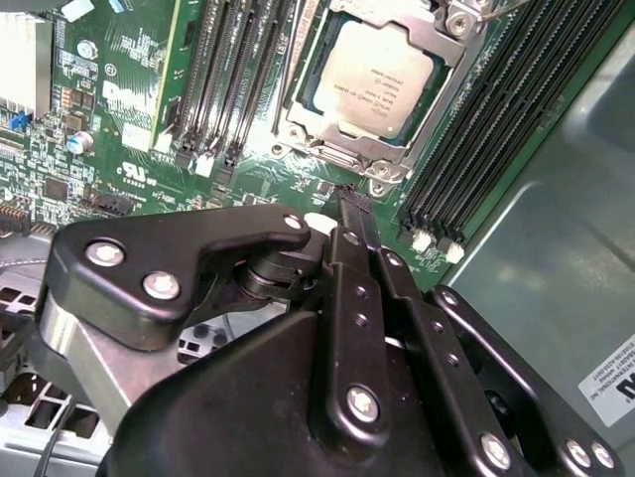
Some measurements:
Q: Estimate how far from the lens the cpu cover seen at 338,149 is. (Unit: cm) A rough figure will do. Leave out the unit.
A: 19
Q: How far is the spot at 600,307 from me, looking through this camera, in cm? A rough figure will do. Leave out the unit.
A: 14
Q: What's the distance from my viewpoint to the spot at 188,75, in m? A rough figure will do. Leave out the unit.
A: 0.17
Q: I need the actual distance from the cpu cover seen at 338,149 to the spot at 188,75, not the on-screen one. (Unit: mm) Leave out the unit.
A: 75
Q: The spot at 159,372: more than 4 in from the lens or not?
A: no
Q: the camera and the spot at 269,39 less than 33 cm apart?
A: yes
